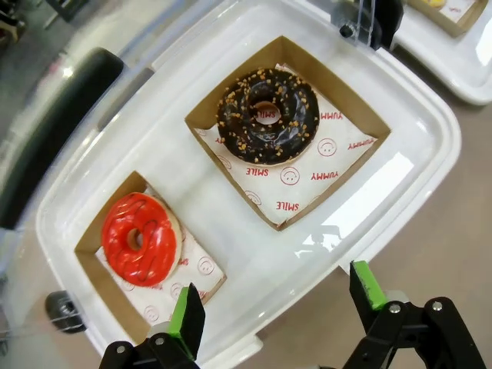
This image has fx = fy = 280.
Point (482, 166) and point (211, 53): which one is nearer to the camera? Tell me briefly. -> Pretty sure it's point (482, 166).
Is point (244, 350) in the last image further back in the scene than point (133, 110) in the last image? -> no
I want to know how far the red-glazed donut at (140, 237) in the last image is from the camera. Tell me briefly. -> Estimated at 26.3 cm.
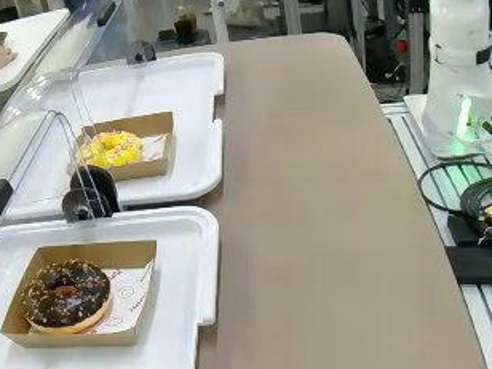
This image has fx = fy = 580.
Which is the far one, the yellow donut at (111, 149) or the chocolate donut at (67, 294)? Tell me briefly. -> It's the yellow donut.
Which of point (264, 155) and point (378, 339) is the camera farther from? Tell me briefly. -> point (264, 155)
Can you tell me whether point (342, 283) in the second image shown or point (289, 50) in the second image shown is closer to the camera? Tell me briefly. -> Point (342, 283) in the second image shown is in front.
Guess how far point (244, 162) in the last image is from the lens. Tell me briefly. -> I'd say 77.7 cm.
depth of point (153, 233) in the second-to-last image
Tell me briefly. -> Close to 24.4 cm.
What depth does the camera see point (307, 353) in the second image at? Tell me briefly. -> Maybe 50.3 cm.
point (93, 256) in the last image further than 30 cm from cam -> yes
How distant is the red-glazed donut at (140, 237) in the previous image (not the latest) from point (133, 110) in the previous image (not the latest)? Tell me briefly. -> Estimated: 15.4 cm.
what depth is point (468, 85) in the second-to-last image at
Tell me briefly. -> Close to 21.1 cm.
